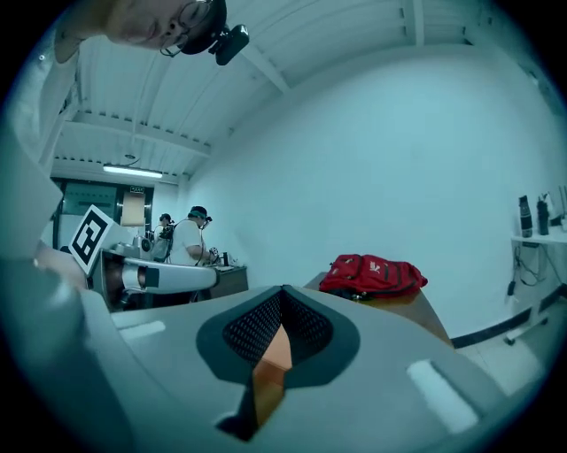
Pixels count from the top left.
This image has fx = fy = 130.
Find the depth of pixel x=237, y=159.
about 1.63 m
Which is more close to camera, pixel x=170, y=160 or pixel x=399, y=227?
pixel x=399, y=227
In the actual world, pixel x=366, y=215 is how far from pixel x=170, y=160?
about 3.58 m
